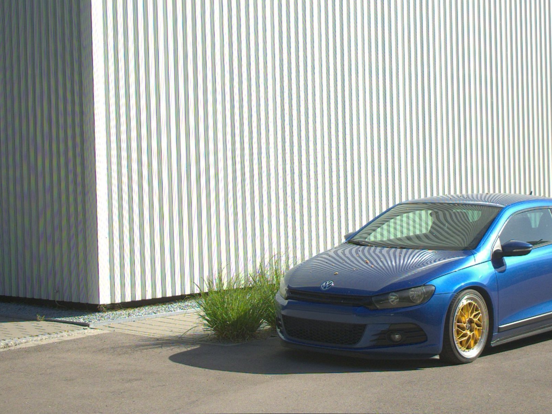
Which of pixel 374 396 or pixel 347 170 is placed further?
pixel 347 170

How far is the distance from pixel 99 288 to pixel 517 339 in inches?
195

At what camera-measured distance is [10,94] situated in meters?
14.2

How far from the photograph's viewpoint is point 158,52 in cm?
1352

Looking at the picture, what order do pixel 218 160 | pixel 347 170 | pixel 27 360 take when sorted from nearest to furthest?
pixel 27 360, pixel 218 160, pixel 347 170

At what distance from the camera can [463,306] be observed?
9.56m

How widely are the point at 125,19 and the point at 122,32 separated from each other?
151 mm

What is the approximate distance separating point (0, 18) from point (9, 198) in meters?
2.15

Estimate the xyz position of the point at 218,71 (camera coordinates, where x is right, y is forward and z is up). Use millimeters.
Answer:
(-688, 14249, 1616)

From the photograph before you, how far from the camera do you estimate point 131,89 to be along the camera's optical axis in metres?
13.3

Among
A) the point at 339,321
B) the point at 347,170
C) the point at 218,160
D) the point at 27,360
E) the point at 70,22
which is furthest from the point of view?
the point at 347,170

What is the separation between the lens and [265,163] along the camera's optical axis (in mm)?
14793

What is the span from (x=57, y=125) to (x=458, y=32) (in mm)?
6856

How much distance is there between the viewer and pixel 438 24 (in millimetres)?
17336

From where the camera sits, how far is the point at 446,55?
687 inches

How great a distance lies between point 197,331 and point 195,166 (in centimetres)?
258

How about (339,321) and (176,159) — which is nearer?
(339,321)

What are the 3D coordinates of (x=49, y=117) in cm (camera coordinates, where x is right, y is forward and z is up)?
(-261, 1367, 103)

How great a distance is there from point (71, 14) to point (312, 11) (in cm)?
352

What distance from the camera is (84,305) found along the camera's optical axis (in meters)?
13.4

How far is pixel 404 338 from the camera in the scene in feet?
30.6

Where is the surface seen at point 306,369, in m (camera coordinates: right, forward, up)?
(0.25, 9.68, -1.32)

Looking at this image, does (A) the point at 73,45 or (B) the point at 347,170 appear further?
(B) the point at 347,170
